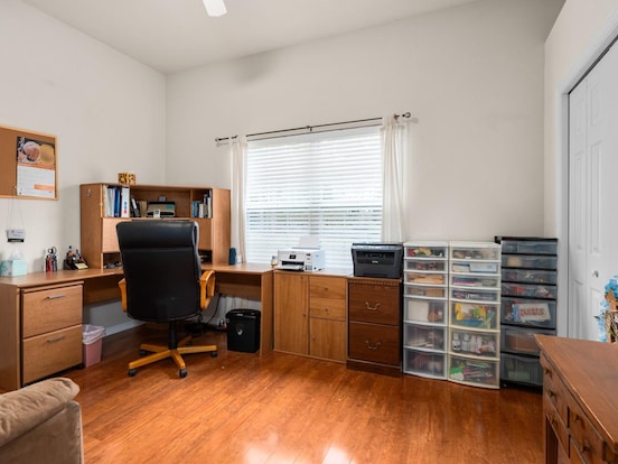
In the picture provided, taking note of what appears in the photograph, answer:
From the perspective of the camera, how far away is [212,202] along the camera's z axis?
11.4ft

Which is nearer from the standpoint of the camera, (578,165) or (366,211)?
(578,165)

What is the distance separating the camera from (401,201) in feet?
9.43

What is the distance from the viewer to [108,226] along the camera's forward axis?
3.12 meters

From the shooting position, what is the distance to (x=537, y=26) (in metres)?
2.50

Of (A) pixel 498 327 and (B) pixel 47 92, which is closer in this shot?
(A) pixel 498 327

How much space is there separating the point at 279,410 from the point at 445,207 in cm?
210

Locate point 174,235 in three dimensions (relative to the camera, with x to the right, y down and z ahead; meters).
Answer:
(-1.01, 0.03, 2.35)

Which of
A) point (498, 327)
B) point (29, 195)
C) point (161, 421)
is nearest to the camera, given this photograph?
point (161, 421)

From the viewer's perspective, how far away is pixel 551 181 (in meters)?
2.33

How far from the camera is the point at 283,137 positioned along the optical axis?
3432mm

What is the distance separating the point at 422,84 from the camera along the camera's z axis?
2.84 metres

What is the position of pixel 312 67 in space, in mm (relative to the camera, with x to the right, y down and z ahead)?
(43, -1723, 3278)

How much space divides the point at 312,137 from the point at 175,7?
166cm

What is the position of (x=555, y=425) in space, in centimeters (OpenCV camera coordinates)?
(83, 65, 105)

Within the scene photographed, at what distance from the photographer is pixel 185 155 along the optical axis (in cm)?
399

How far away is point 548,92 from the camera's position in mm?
2417

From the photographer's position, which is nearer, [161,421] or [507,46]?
[161,421]

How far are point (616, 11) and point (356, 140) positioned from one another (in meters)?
1.95

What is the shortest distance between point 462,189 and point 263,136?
84.3 inches

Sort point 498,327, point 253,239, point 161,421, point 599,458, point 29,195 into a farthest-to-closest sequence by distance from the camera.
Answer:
point 253,239, point 29,195, point 498,327, point 161,421, point 599,458

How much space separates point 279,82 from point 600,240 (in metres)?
3.10

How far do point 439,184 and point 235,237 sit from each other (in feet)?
7.43
